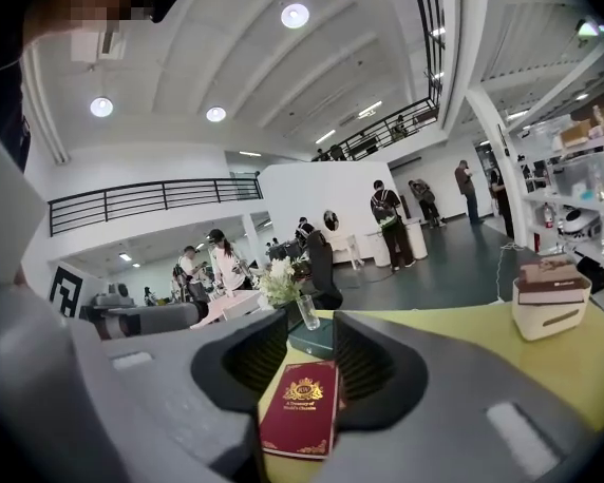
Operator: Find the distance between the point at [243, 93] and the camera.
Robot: 13 feet.
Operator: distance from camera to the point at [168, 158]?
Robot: 12 feet.
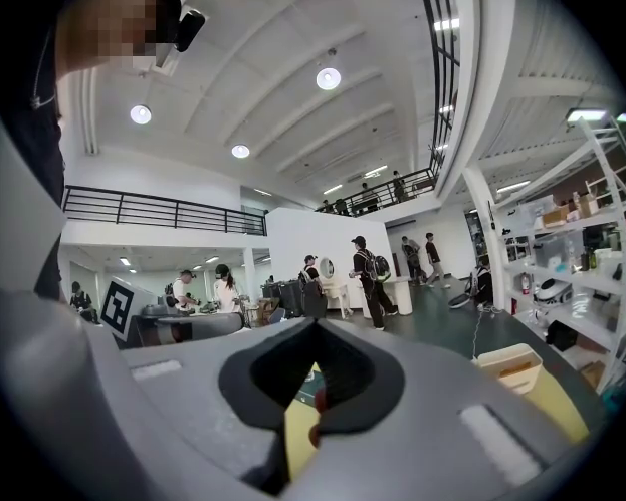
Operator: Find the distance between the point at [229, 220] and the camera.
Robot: 15 feet.
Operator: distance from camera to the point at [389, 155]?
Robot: 20 feet.
